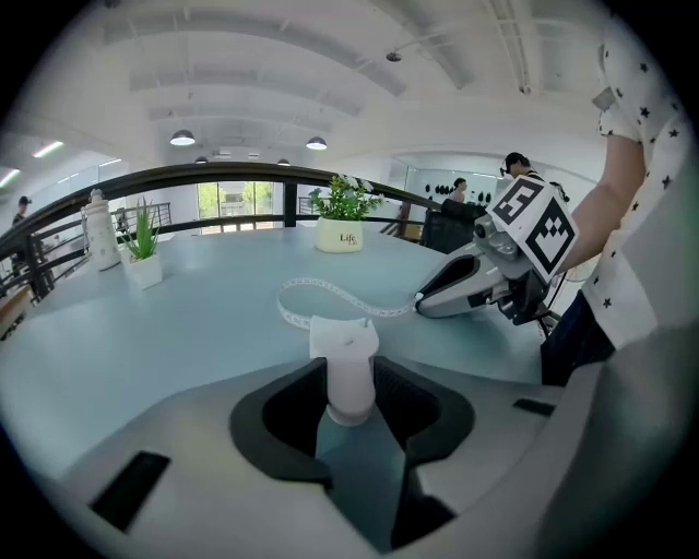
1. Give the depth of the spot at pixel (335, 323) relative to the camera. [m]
Roughly 0.130 metres
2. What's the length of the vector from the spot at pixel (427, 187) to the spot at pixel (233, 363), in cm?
Roughly 579.5 centimetres
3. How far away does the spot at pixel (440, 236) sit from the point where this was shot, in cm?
Roughly 117.8 centimetres
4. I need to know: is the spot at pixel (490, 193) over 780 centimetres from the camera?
No
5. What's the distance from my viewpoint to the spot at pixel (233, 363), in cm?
Roughly 10.7 centimetres
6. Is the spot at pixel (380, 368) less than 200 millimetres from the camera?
Yes
